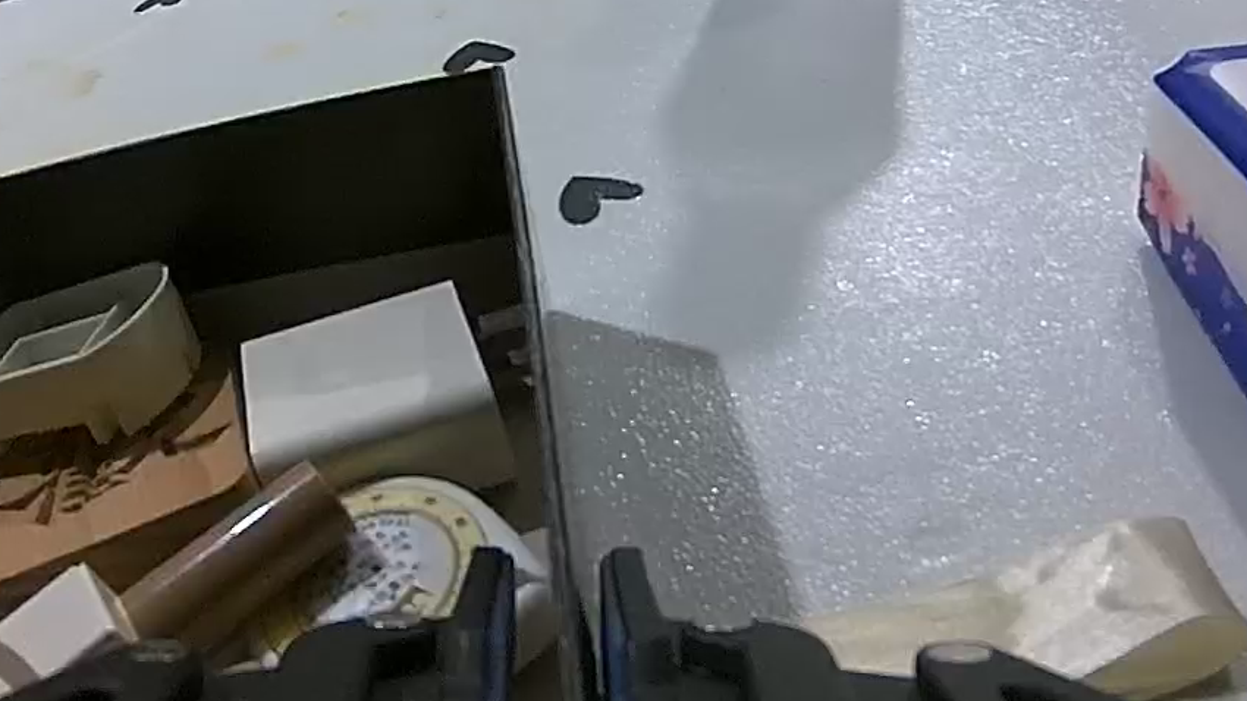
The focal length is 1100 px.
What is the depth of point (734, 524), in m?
0.217
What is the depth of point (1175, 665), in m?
0.162
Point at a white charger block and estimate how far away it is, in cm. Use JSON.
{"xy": [374, 390], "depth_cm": 21.9}
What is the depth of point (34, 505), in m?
0.214
